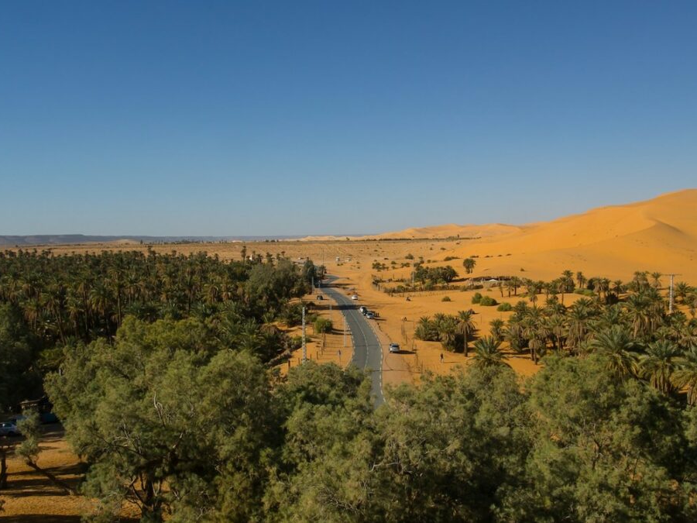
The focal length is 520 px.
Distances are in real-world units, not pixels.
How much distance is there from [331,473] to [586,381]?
13460 millimetres

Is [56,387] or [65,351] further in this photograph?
[65,351]

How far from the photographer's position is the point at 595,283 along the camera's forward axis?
71071 mm

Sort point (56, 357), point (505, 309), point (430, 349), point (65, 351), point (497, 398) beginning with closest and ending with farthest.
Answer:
point (497, 398)
point (65, 351)
point (56, 357)
point (430, 349)
point (505, 309)

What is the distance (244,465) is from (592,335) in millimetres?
32340

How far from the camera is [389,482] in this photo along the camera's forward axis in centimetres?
1310

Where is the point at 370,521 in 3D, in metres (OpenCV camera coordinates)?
(0.54, 6.37, 12.76)

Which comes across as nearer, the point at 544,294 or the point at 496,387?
the point at 496,387

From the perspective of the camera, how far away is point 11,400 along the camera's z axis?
37937 millimetres

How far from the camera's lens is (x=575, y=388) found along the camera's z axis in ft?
69.7

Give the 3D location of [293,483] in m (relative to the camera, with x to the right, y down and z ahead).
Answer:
(-1.54, 6.15, 14.42)

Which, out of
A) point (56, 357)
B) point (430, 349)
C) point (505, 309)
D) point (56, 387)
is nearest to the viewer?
point (56, 387)

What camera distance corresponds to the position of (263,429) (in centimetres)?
1695

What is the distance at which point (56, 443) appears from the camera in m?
33.2

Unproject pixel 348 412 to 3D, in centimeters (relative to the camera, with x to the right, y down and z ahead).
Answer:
(1, 458, 1578)

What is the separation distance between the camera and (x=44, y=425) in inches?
1495

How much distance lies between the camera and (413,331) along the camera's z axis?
59.6 m

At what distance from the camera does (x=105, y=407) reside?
16348mm

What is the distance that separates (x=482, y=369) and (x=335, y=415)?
796 inches

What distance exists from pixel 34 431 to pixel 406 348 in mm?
33464

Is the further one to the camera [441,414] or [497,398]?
[497,398]

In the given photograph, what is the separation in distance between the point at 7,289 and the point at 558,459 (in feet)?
235

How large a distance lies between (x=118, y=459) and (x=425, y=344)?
132ft
